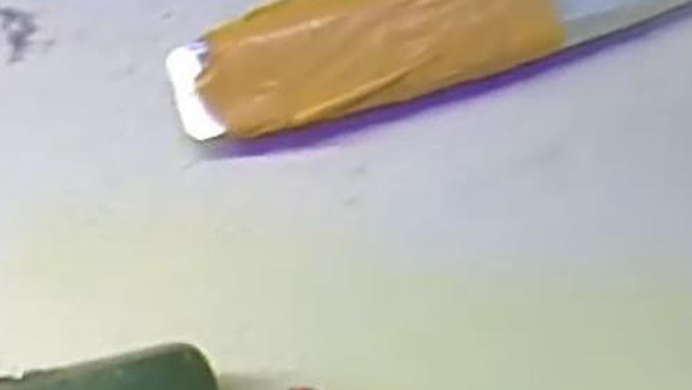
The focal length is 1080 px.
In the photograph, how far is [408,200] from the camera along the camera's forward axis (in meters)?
0.249

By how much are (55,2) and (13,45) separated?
14mm

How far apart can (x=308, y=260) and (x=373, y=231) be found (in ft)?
0.054

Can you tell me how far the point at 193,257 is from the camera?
247 mm

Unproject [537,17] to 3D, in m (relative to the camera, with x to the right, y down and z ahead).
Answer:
(0.040, -0.038, 0.235)

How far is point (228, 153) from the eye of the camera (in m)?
0.251

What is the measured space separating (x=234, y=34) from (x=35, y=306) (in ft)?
0.251

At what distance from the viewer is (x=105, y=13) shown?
0.841 ft

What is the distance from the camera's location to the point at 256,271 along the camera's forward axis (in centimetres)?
24.7

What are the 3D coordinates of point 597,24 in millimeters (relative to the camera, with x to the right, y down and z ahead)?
(54, -37, 240)

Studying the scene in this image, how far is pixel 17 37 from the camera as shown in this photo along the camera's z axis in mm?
255

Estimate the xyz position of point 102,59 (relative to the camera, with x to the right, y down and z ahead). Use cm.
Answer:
(-5.8, -3.2, 25.4)

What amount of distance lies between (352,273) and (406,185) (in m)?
0.024

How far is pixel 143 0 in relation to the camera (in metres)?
0.257

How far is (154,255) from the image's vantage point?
0.246 m

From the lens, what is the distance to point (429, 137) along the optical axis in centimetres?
24.9

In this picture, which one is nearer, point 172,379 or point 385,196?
point 172,379

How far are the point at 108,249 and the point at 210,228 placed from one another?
0.079 feet

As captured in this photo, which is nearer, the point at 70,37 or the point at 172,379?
the point at 172,379

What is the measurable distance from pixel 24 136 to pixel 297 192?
0.066 metres

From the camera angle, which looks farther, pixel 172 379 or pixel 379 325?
pixel 379 325
